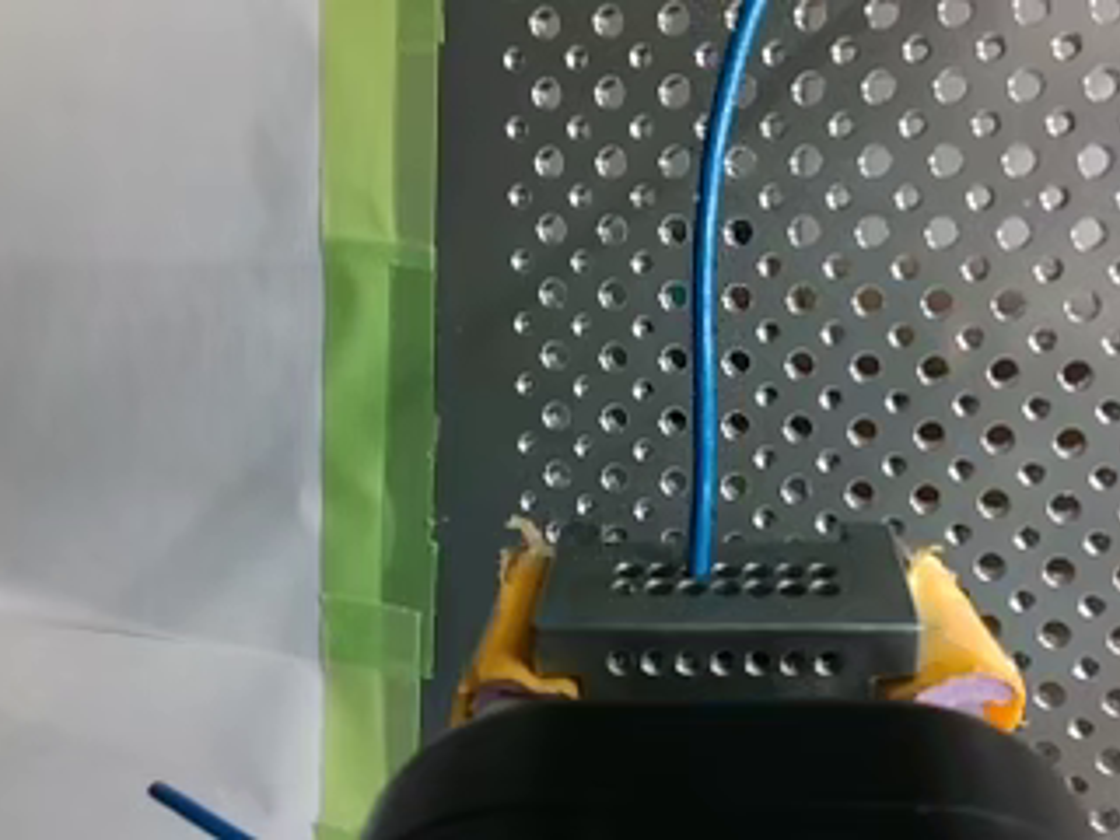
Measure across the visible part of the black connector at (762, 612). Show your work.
Physical size ≈ 4.0 cm
Endpoints: (540, 612), (911, 612)
Apparent size = 911 − 540 = 371 px
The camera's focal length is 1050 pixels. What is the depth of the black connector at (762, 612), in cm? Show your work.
Distance from the camera = focal length × physical size ÷ apparent size = 1050 × 4.0 ÷ 371 = 11.3 cm
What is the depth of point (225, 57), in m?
0.35
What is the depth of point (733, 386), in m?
0.33
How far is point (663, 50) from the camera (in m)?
0.31
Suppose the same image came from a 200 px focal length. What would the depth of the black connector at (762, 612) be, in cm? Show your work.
Distance from the camera = focal length × physical size ÷ apparent size = 200 × 4.0 ÷ 371 = 2.2 cm
